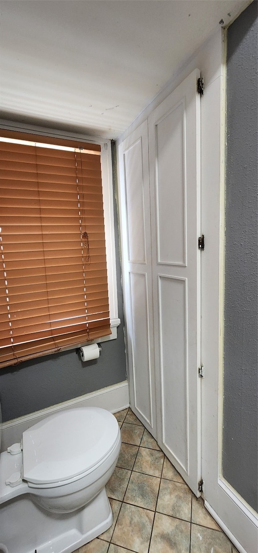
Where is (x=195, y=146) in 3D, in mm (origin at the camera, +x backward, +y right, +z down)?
(-960, 266, -523)

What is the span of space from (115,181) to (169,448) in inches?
69.8

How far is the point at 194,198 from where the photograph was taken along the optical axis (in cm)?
100

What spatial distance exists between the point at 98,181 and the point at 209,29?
961mm

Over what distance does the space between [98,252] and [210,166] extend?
965mm

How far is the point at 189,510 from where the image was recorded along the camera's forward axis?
1.16 meters

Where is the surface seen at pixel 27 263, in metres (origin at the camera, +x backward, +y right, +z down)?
(-1.46, -0.62, -0.08)

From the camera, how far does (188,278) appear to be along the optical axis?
109 centimetres

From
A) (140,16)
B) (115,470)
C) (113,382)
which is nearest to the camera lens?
(140,16)

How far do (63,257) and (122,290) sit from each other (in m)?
0.53

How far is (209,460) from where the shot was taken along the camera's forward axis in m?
1.12

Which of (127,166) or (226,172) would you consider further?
(127,166)

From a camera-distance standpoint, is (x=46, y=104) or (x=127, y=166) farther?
(x=127, y=166)

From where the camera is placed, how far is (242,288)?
2.87 ft

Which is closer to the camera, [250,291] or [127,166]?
[250,291]

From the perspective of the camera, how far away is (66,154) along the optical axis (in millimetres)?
1517

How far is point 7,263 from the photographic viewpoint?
55.5 inches

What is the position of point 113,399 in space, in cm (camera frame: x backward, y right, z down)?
(-188, -12, 97)

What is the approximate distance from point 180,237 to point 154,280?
340mm

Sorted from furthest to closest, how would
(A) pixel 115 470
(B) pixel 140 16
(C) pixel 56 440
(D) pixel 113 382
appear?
(D) pixel 113 382
(A) pixel 115 470
(C) pixel 56 440
(B) pixel 140 16

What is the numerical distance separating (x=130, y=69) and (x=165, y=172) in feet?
1.44

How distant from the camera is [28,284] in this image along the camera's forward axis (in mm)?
1473

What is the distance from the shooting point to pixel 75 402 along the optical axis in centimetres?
172
